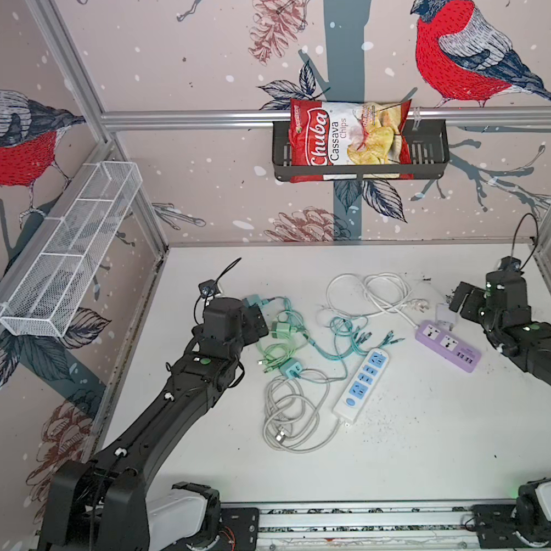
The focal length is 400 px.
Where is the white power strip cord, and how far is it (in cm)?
(379, 293), 111.1 cm
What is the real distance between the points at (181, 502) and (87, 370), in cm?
49.1
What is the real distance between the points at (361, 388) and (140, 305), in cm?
69.4
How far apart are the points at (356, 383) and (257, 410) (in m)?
0.232
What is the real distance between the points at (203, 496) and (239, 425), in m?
0.242
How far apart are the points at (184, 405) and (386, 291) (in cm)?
69.2
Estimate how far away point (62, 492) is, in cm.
41.2
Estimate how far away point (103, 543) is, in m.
0.401
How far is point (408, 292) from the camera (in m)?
1.107
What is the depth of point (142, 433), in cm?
47.9
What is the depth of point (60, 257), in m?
0.780
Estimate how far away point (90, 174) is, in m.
0.887
